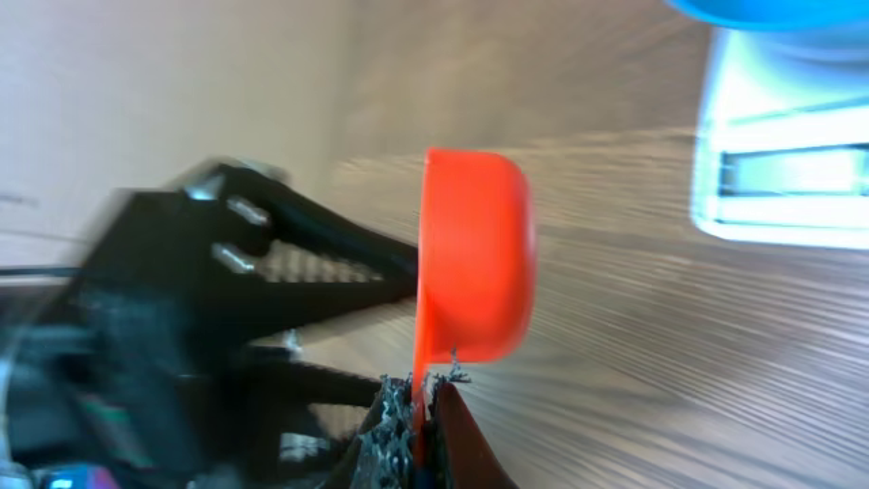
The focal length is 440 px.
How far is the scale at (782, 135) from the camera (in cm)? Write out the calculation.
True size ~ 9.2 cm
Edge pixels: (779, 242), (792, 53)
Apparent size = sqrt((792 - 779)**2 + (242 - 53)**2) = 189 px
Depth = focal length * true size / apparent size = 440 * 9.2 / 189 = 21.4 cm
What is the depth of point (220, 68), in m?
0.732
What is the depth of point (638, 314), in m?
0.283
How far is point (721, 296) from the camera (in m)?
0.244
